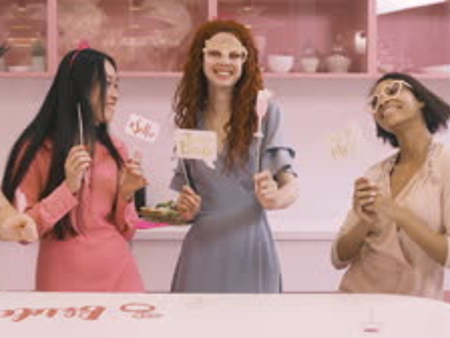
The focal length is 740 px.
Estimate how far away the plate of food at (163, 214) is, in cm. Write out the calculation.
Edge pixels: (138, 214), (181, 214)
Actual size ≈ 14.2 cm
Size in the image = 181 − 138 = 43 px
Depth = focal length × actual size / size in the image = 740 × 14.2 / 43 = 244.4 cm
